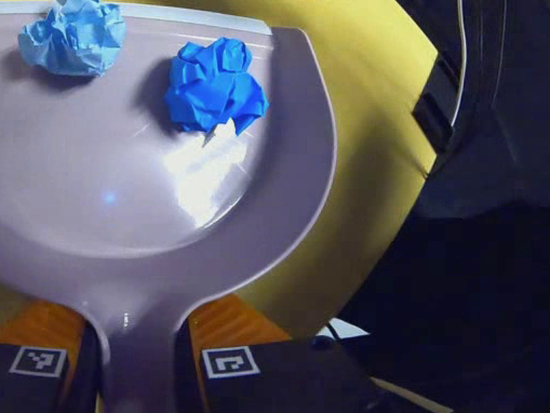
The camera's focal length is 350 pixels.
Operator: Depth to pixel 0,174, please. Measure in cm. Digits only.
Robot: 11.3
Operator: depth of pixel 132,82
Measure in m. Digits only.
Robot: 0.141
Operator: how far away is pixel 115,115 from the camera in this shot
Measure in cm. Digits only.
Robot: 13.8
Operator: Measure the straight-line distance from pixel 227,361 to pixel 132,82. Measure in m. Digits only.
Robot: 0.138
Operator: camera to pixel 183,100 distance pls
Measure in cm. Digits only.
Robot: 14.5
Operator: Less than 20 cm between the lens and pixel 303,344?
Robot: yes
